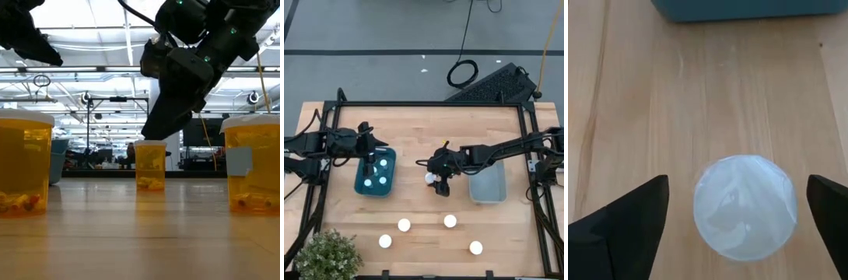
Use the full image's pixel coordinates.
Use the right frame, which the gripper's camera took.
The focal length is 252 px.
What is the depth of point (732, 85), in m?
0.20
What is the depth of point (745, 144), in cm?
18.3
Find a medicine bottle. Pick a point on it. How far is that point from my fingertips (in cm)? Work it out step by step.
Where the fingertips would meet: pixel (737, 183), depth: about 10.9 cm
Medicine bottle: pixel (744, 206), depth: about 10.5 cm
Forward = object depth - fingertip depth = 10.5 - 10.9 = -0.4 cm
Right of the fingertips: about 0.3 cm
Down from the fingertips: about 0.9 cm
Total distance = sqrt(forward^2 + right^2 + down^2) = sqrt((-0.4)^2 + 0.3^2 + 0.9^2) = 1.0 cm
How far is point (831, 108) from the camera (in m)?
0.18
